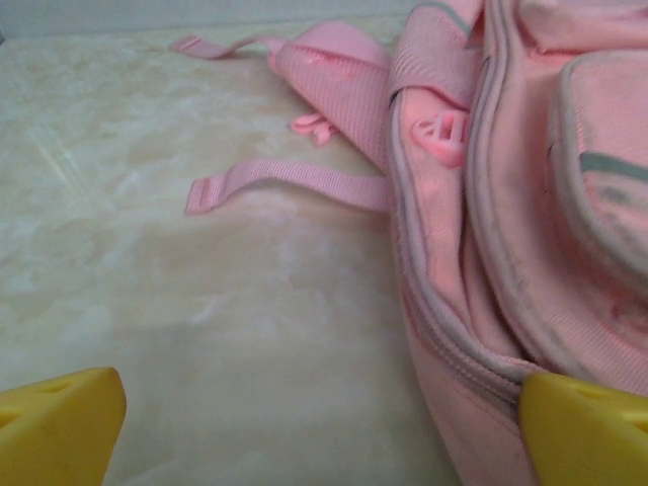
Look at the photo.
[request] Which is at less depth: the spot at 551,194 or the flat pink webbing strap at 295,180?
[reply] The spot at 551,194 is in front.
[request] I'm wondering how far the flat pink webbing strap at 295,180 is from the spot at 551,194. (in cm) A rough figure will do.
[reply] Approximately 11 centimetres.
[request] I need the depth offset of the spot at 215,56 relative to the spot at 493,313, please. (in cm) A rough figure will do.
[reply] 21 centimetres more distance.
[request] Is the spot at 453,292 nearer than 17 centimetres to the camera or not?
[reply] yes
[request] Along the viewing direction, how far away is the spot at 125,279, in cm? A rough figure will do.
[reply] Maybe 18 centimetres.
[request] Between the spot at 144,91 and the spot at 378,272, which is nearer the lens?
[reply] That's the spot at 378,272.
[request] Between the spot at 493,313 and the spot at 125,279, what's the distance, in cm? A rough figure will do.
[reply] Roughly 16 centimetres.
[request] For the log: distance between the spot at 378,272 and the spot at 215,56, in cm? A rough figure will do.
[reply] I'd say 25 centimetres.
